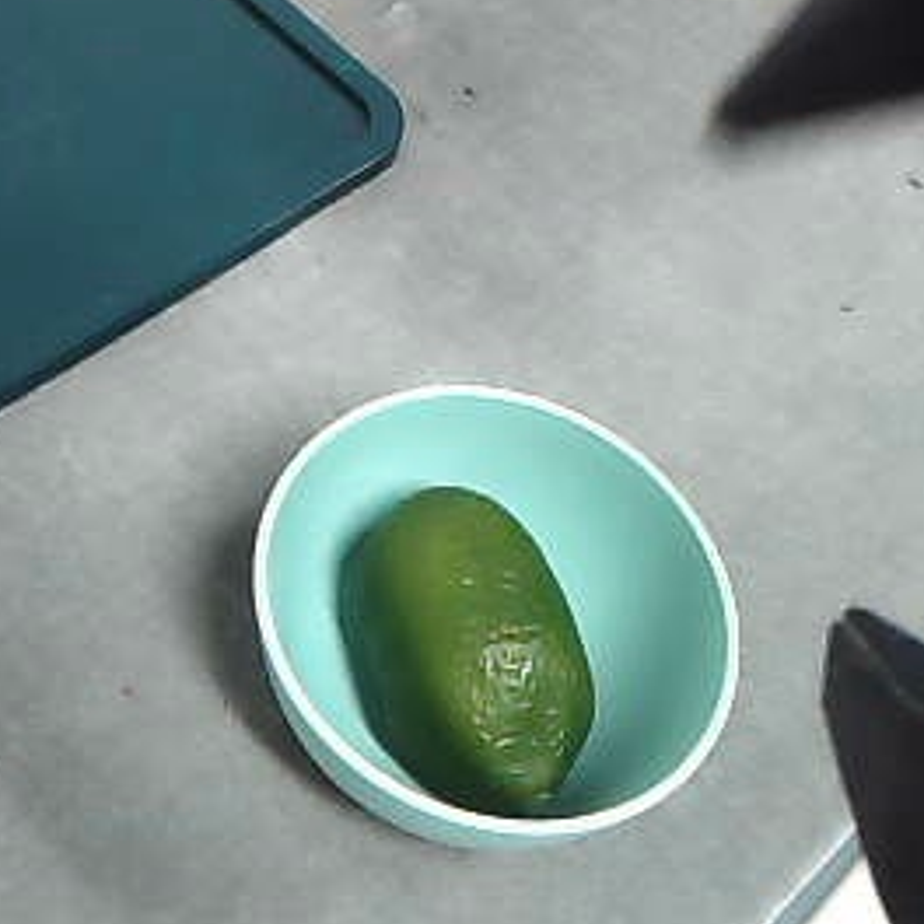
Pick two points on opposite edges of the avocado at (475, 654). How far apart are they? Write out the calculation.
Real size ≈ 5.9 cm
Endpoints: (358, 694), (574, 622)
Size in the image = √((574 - 358)² + (694 - 622)²) = 228 px
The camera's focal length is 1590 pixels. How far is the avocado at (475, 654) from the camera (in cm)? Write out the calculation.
Depth = focal length × real size / size in the image = 1590 × 5.9 / 228 = 41.1 cm
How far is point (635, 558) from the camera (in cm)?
42.3
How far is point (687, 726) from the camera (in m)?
0.38
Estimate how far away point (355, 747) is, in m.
0.41
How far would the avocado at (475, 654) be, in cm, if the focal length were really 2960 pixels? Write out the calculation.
Depth = focal length × real size / size in the image = 2960 × 5.9 / 228 = 76.6 cm
